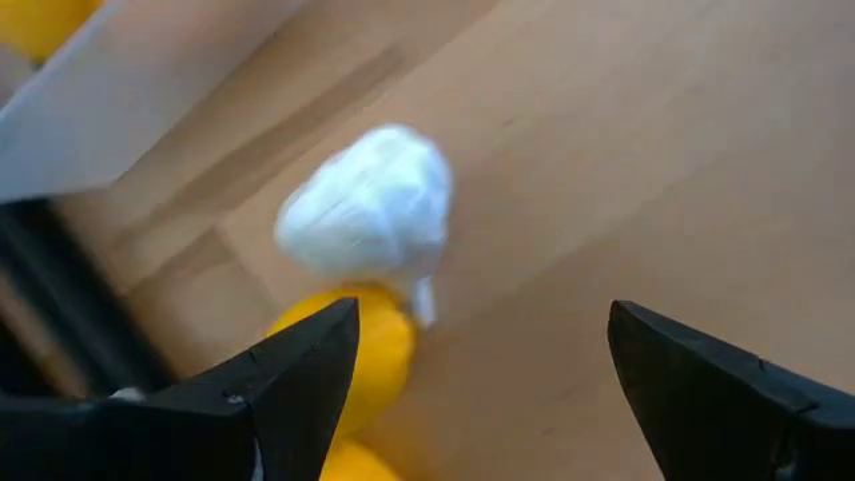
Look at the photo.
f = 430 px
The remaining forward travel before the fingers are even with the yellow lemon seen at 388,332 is 37 millimeters.
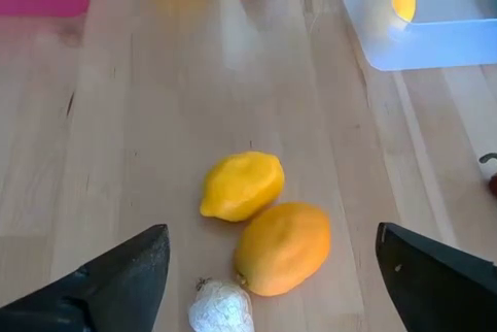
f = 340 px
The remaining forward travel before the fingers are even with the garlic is 73 millimeters.
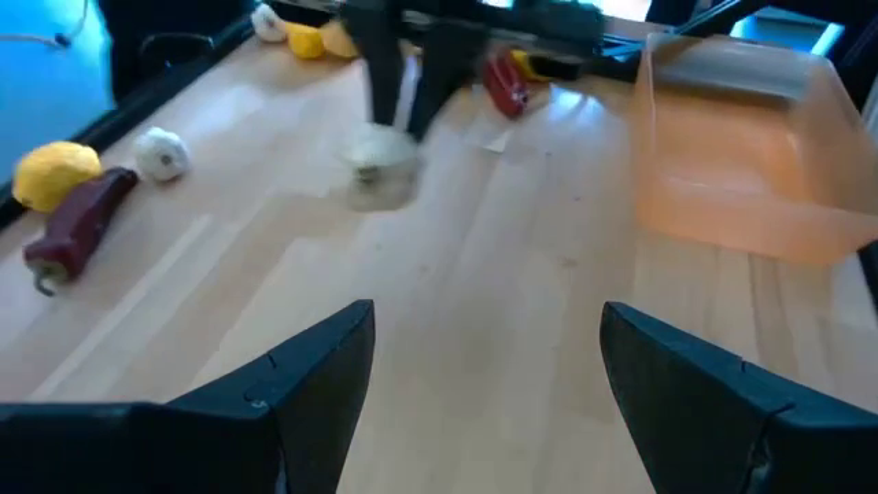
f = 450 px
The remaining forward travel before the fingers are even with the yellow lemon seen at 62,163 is 280 millimeters.
